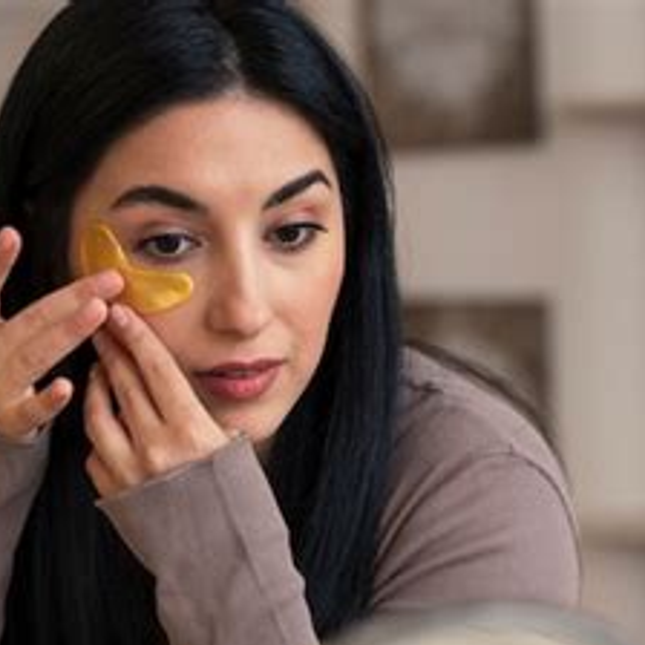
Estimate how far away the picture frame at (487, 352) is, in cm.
279.1
